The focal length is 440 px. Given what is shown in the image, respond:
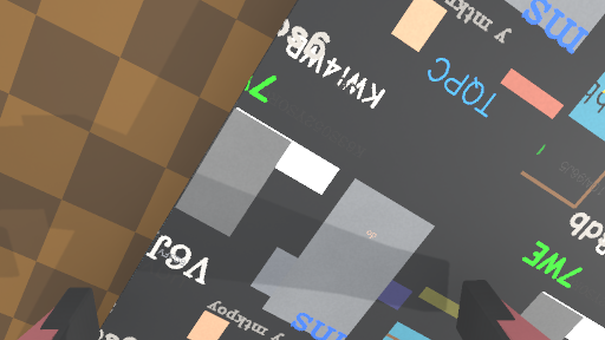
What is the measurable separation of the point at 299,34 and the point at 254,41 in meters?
0.02

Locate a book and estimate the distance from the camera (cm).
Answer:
(422, 171), 12.2 cm

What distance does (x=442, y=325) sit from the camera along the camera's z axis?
13.9 cm

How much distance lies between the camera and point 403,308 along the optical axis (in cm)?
13.6

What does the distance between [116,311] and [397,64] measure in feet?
0.35

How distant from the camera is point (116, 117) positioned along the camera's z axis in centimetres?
12.6

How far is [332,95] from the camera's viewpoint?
4.47 inches

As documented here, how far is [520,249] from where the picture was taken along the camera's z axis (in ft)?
0.43

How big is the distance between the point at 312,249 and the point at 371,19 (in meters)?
0.06

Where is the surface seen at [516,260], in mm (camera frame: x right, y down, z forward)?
(62, 26, 133)

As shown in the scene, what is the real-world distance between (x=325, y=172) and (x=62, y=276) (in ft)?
0.31

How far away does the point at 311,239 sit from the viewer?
0.13 metres

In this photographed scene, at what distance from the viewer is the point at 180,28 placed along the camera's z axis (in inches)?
4.68

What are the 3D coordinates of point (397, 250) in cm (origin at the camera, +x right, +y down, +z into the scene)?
(2.7, 2.3, 13.0)

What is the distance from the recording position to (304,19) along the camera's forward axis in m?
0.11

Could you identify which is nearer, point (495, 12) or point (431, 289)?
point (495, 12)
